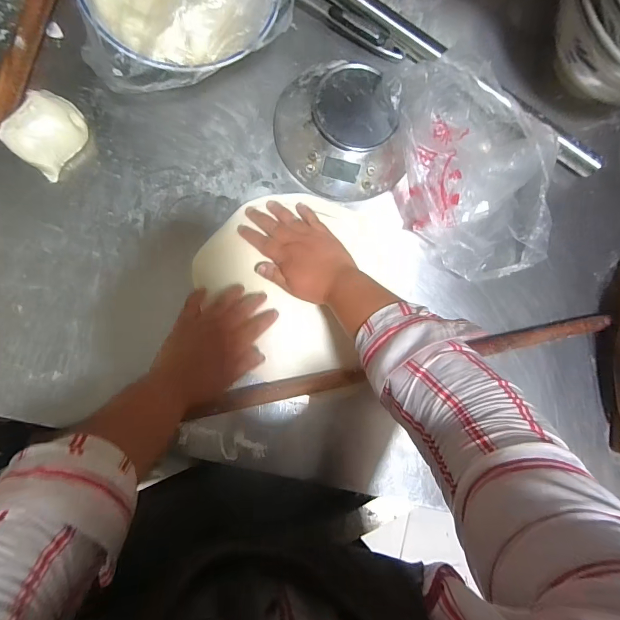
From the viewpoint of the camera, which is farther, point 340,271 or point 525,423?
point 340,271

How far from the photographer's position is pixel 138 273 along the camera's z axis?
0.463 m

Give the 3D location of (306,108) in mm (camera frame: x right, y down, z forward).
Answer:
(-5, -256, 462)

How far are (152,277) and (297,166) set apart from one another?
23.6 centimetres

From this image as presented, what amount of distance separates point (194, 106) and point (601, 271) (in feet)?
2.077

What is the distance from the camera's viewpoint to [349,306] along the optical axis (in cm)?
41.8

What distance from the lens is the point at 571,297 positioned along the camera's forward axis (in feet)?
1.738

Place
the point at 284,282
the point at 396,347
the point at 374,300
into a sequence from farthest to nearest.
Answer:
the point at 284,282, the point at 374,300, the point at 396,347

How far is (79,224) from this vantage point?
45.2 centimetres

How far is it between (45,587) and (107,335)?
0.282m

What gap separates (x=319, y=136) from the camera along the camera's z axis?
45.5 cm

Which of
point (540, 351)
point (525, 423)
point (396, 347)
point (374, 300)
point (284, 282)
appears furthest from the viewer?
point (540, 351)

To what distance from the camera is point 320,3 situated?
1.638 feet

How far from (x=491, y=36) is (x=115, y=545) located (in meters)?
0.775

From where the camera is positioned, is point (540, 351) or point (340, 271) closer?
point (340, 271)

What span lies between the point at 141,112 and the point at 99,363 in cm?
32.7

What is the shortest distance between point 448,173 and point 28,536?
1.725ft

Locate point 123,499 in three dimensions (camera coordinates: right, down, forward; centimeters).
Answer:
(-14.8, 15.0, 28.8)

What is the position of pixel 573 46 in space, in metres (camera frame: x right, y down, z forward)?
(0.336, -0.336, 0.463)

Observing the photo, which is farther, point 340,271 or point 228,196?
point 228,196

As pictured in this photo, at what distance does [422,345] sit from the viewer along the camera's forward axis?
32.4 cm

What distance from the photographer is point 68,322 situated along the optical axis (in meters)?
0.443

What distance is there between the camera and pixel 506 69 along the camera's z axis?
1.786ft
